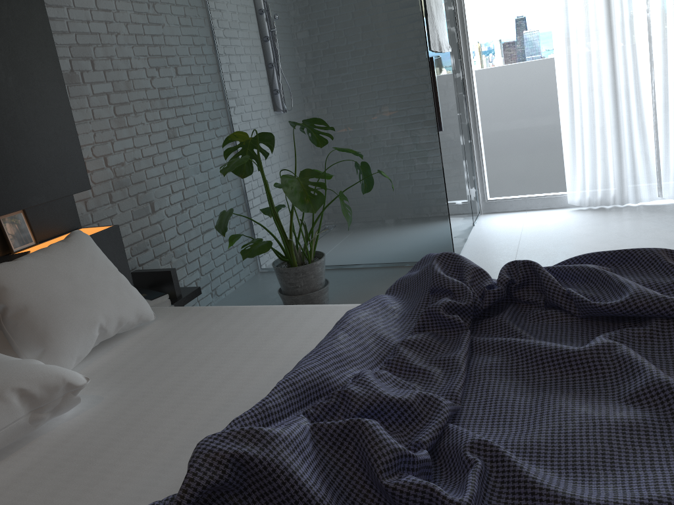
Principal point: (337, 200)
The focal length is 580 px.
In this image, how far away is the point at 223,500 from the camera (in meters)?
0.88

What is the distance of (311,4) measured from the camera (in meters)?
3.56

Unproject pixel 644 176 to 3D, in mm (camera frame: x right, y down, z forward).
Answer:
(2191, -172, 4149)

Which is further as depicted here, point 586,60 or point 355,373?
point 586,60

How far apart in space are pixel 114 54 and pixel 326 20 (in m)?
1.26

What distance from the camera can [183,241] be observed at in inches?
133

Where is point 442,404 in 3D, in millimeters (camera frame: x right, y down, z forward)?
(210, 404, 1154)

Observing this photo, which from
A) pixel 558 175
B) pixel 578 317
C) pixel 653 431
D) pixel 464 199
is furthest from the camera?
pixel 558 175

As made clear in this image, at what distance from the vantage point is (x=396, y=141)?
357 cm

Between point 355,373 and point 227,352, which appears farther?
point 227,352

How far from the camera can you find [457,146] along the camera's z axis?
158 inches

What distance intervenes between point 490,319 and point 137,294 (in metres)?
1.31

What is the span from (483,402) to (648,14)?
143 inches

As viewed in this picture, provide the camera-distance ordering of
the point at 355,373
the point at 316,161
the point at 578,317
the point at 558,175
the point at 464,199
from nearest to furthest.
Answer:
1. the point at 355,373
2. the point at 578,317
3. the point at 316,161
4. the point at 464,199
5. the point at 558,175

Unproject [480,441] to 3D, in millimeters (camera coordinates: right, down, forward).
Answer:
(248, 418, 1009)

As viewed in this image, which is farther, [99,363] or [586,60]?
[586,60]

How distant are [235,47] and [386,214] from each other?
1473mm

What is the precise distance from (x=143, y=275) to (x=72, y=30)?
48.2 inches

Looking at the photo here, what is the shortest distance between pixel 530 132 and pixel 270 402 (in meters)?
3.88

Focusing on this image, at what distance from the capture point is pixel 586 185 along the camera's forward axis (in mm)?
4314

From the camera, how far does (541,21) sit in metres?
4.27

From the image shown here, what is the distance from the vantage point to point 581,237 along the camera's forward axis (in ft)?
12.2

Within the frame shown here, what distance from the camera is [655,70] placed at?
13.1 ft
